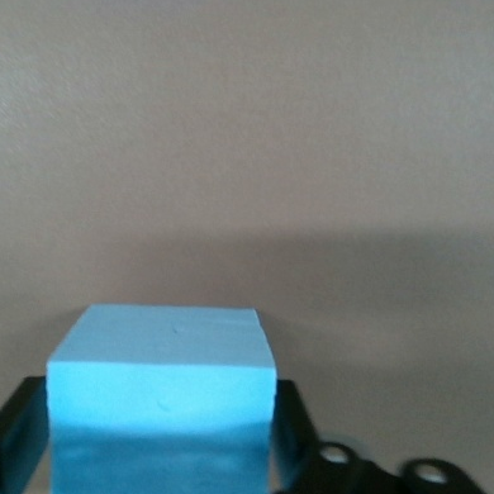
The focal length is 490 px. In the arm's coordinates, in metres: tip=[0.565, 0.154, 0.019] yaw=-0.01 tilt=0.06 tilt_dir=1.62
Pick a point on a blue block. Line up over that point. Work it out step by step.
Blue block: pixel (162, 404)
Where the gripper would land: (163, 399)
Gap right in the picture ≈ 0.002 m
Gap up in the picture ≈ 0.014 m
Picture right, in the arm's axes = (cos(yaw), sin(yaw)) = (cos(-0.01), sin(-0.01)) = (1.000, -0.010)
Picture up, in the arm's axes = (-sin(yaw), cos(yaw)) = (0.010, 1.000)
Move = gap right × picture right + gap up × picture up = 0.002 × (1.000, -0.010) + 0.014 × (0.010, 1.000) = (0.002, 0.014) m
Target = tip + move = (0.565, 0.154) + (0.002, 0.014) = (0.567, 0.168) m
Distance to move = √(0.002² + 0.014²) = 0.014 m
Lined up already (within 0.02 m)? 0.014 < 0.02, so yes
